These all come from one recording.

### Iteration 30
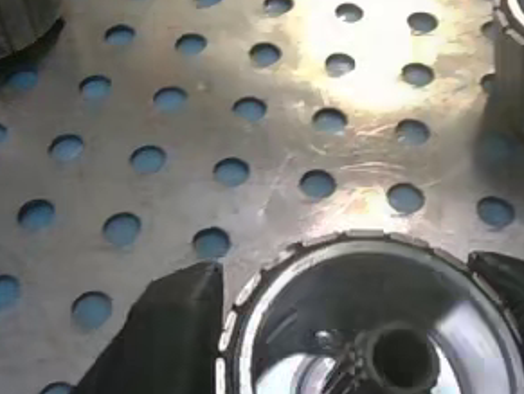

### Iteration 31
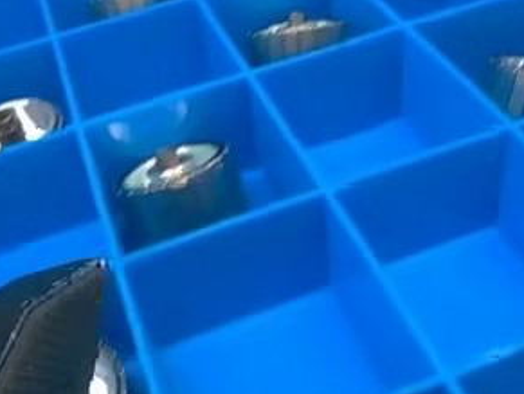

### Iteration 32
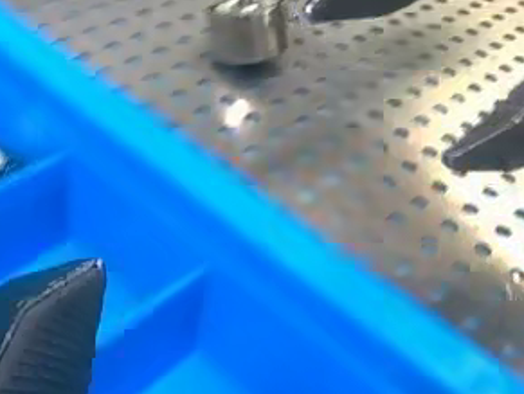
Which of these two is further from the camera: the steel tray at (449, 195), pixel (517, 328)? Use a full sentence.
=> Between the steel tray at (449, 195) and pixel (517, 328), the greater distance from the camera belongs to the steel tray at (449, 195).
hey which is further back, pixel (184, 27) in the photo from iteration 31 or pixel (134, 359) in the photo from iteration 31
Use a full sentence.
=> Of pixel (184, 27) in the photo from iteration 31 and pixel (134, 359) in the photo from iteration 31, the one with the larger depth is pixel (184, 27) in the photo from iteration 31.
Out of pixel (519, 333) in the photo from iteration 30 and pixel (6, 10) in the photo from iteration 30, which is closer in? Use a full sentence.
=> In the comparison between pixel (519, 333) in the photo from iteration 30 and pixel (6, 10) in the photo from iteration 30, the closer to the camera is pixel (519, 333) in the photo from iteration 30.
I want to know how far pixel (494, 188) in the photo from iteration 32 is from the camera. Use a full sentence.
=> Pixel (494, 188) in the photo from iteration 32 sits 11.5in from the camera.
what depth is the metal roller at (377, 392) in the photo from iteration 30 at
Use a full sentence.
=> The depth of the metal roller at (377, 392) in the photo from iteration 30 is 3.3in.
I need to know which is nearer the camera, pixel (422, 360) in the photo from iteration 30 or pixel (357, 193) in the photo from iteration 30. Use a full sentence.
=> When pixel (422, 360) in the photo from iteration 30 and pixel (357, 193) in the photo from iteration 30 are compared by distance to the camera, the closer is pixel (422, 360) in the photo from iteration 30.
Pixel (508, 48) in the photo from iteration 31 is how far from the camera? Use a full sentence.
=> The picture puts pixel (508, 48) in the photo from iteration 31 at a depth of 9.3in.
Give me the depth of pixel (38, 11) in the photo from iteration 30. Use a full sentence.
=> Looking through the camera, pixel (38, 11) in the photo from iteration 30 is about 5.7in away.
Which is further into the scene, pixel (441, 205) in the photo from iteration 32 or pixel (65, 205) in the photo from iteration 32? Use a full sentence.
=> Measured from the camera, the farther of pixel (441, 205) in the photo from iteration 32 and pixel (65, 205) in the photo from iteration 32 is pixel (441, 205) in the photo from iteration 32.
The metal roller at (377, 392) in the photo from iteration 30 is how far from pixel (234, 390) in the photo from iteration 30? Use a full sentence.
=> Measured in 3D, the distance from pixel (234, 390) in the photo from iteration 30 to the metal roller at (377, 392) in the photo from iteration 30 is 0.7in.
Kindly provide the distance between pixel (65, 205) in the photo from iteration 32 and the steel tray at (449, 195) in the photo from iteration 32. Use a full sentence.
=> The distance from pixel (65, 205) in the photo from iteration 32 to the steel tray at (449, 195) in the photo from iteration 32 is 6.1in.
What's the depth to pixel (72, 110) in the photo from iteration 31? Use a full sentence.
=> The estimated depth of pixel (72, 110) in the photo from iteration 31 from the camera is 8.4in.
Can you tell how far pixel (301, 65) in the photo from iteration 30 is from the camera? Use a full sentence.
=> The z-distance from the camera to pixel (301, 65) in the photo from iteration 30 is 5.8in.
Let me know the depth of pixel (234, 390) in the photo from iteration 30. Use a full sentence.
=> From where the picture was taken, pixel (234, 390) in the photo from iteration 30 is about 3.3in away.
